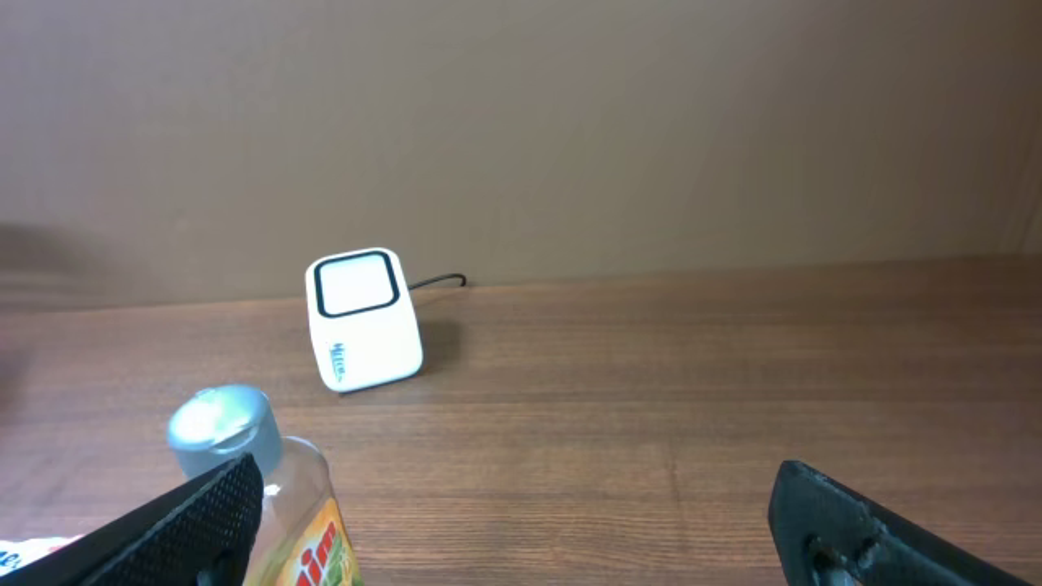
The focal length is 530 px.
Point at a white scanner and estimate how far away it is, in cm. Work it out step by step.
Location: (363, 324)
Edges: (309, 330), (412, 306)
Span in the image = sqrt((412 - 309)^2 + (330 - 306)^2) = 106 px
Real span ≈ 8.9 cm
Depth = focal length * real span / span in the image = 530 * 8.9 / 106 = 44.5 cm
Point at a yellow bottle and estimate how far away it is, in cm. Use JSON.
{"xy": [222, 425], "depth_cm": 16.7}
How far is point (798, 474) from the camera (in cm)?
8.7
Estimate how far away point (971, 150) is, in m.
0.524
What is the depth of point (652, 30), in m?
0.499
